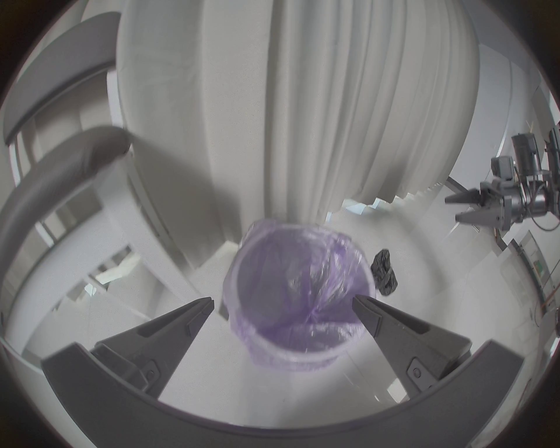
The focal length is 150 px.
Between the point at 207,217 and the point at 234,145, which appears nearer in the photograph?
the point at 234,145

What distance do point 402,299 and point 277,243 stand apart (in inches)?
20.08

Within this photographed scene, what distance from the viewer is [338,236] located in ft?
0.915

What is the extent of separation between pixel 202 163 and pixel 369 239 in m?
0.701

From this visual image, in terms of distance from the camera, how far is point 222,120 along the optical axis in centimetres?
26.2

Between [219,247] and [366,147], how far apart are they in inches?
26.28

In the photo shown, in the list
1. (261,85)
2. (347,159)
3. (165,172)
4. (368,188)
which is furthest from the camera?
(368,188)

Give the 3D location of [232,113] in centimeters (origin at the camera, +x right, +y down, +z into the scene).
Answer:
(-9.2, -22.0, 25.2)

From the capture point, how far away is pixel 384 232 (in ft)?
2.165

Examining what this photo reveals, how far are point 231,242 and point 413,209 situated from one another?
1156mm

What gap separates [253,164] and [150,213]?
381mm

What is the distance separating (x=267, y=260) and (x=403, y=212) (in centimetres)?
98.1

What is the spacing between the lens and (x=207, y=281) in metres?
0.432

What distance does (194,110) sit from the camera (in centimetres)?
24.4

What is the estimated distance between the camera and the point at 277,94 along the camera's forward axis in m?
0.277

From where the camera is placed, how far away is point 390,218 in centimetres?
73.8

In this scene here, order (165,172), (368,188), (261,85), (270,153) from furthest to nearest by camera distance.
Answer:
1. (368,188)
2. (270,153)
3. (165,172)
4. (261,85)

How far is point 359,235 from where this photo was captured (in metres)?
0.639

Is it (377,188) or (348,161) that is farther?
(377,188)

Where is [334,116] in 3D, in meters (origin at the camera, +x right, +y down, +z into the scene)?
(0.136, -0.262, 0.309)

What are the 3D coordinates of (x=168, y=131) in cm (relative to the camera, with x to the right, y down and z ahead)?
(-21.5, -18.0, 22.2)

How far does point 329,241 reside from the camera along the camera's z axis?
0.281m
